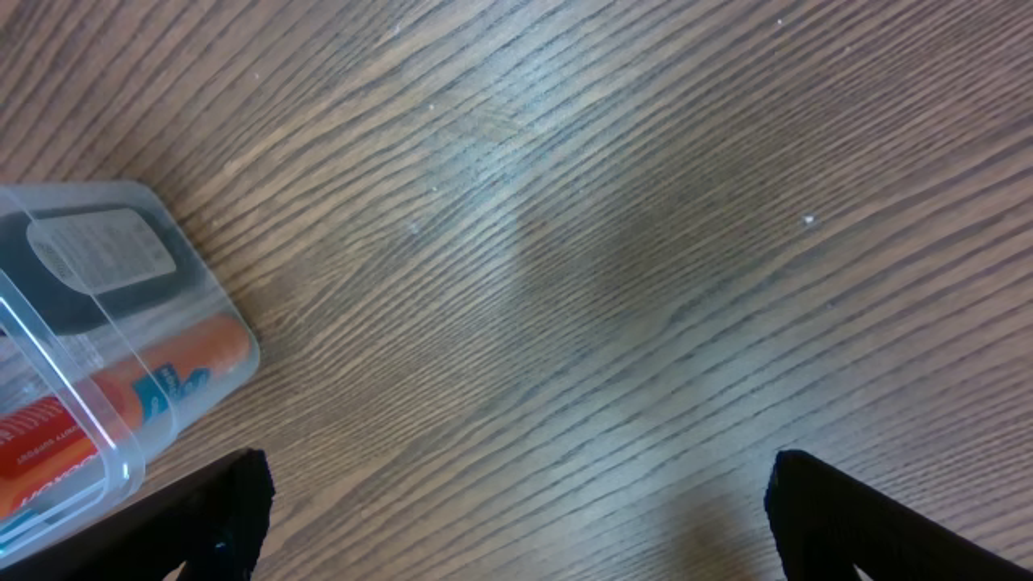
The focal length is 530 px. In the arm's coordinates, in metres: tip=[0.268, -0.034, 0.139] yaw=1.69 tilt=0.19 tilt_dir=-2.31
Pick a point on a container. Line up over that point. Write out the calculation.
Container: at (131, 347)
Spot straight below the gripper: (554, 273)
Error right in the image ≈ -0.156 m
Error up in the image ≈ -0.019 m
Image right, in the arm's axes = (cos(yaw), sin(yaw)) = (cos(1.69), sin(1.69)) = (-0.119, 0.993)
Image up, in the arm's axes = (-sin(yaw), cos(yaw)) = (-0.993, -0.119)
Move = error right × image right + error up × image up = -0.156 × (-0.119, 0.993) + (-0.019) × (-0.993, -0.119) = (0.037, -0.153) m
New position = tip + move = (0.268, -0.034) + (0.037, -0.153) = (0.305, -0.187) m
Distance to move = √(0.037² + (-0.153)²) = 0.157 m
Lined up already (within 0.02 m)? 0.157 ≥ 0.02, so no
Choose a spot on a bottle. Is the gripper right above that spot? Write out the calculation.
Bottle: at (94, 250)
Spot straight below the gripper: (554, 273)
Error right in the image ≈ -0.182 m
Error up in the image ≈ 0.015 m
Image right, in the arm's axes = (cos(yaw), sin(yaw)) = (cos(1.69), sin(1.69)) = (-0.119, 0.993)
Image up, in the arm's axes = (-sin(yaw), cos(yaw)) = (-0.993, -0.119)
Move = error right × image right + error up × image up = -0.182 × (-0.119, 0.993) + 0.015 × (-0.993, -0.119) = (0.007, -0.183) m
New position = tip + move = (0.268, -0.034) + (0.007, -0.183) = (0.275, -0.217) m
Distance to move = √(0.007² + (-0.183)²) = 0.183 m
Lined up (within 0.02 m)? 0.183 ≥ 0.02, so no
